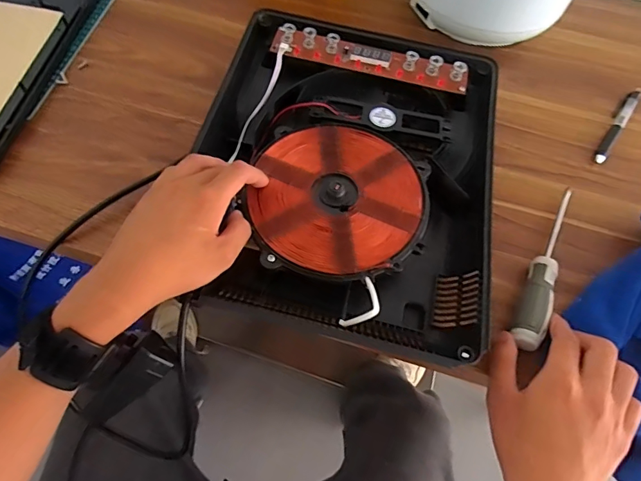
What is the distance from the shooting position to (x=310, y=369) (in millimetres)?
1153

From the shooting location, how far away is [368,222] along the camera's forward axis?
36.9 cm

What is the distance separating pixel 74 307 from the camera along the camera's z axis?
0.278 m

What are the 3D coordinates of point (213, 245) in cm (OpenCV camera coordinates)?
(-7.8, 0.3, 31.0)

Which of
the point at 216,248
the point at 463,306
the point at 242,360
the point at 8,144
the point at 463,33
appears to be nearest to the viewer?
the point at 216,248

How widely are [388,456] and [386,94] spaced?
0.414 metres

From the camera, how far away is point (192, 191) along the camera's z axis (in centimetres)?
31.1

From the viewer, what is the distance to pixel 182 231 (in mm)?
300

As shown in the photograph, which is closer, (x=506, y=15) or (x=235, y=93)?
(x=235, y=93)

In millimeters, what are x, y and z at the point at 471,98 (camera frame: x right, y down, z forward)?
(163, -155, 479)

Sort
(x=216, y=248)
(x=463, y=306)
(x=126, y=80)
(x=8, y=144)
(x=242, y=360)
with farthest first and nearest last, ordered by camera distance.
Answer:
1. (x=242, y=360)
2. (x=126, y=80)
3. (x=8, y=144)
4. (x=463, y=306)
5. (x=216, y=248)

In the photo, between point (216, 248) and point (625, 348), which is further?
point (625, 348)

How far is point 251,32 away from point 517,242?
13.86 inches

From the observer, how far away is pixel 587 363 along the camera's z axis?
1.111 ft

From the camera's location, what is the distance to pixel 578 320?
38.7 centimetres

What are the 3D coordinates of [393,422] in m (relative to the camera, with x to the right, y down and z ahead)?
(0.089, 0.225, 0.550)

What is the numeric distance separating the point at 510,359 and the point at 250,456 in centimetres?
75.5

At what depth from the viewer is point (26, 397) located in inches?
10.51

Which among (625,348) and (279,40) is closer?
(625,348)

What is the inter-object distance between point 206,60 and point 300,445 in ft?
2.608

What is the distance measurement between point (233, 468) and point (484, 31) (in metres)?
0.929

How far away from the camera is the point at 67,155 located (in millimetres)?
429

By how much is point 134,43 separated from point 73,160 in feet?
0.600
